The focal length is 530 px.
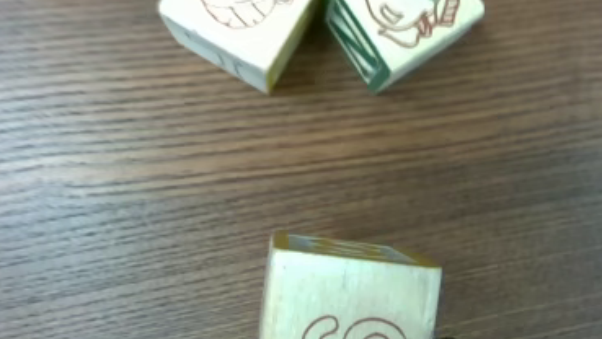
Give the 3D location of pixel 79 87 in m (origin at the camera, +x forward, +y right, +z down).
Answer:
(0.156, -0.063, -0.023)

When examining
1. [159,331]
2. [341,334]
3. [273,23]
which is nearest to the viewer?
[341,334]

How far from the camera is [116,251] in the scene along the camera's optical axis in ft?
0.506

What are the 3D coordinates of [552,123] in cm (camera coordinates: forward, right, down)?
(16.0, 7.8, -1.5)

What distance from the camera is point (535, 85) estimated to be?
16.0cm

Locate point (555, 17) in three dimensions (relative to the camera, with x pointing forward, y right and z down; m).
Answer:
(0.161, 0.080, -0.048)

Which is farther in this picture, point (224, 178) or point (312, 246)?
point (224, 178)

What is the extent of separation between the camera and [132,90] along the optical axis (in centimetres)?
15.6

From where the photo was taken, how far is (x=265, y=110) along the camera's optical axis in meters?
0.157

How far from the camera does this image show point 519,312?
0.517 ft

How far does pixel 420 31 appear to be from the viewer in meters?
0.129

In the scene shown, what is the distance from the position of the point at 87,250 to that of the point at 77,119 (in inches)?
1.46

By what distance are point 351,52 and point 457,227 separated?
0.061 m

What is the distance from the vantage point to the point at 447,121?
15.9cm

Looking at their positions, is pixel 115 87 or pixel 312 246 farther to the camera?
pixel 115 87

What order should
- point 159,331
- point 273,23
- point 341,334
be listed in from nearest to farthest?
point 341,334
point 273,23
point 159,331

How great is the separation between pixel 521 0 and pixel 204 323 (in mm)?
137

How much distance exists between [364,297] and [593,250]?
0.104m

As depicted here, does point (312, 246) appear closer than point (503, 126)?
Yes

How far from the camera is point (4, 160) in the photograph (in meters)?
0.154

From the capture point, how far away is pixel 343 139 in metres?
0.157

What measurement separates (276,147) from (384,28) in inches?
1.89

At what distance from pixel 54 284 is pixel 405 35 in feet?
0.386
